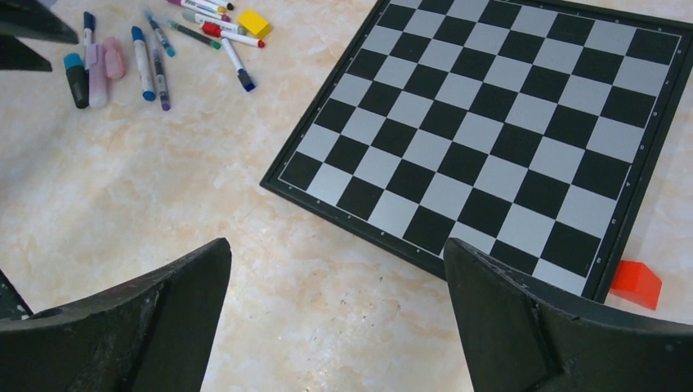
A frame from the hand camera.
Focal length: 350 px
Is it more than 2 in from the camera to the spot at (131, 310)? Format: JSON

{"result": true}

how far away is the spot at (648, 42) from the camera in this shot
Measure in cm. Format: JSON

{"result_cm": 32.9}

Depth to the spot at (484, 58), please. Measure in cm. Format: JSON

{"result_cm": 36.2}

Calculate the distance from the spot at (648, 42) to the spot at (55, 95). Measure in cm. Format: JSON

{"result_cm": 76.1}

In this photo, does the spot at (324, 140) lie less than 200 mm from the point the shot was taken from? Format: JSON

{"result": false}

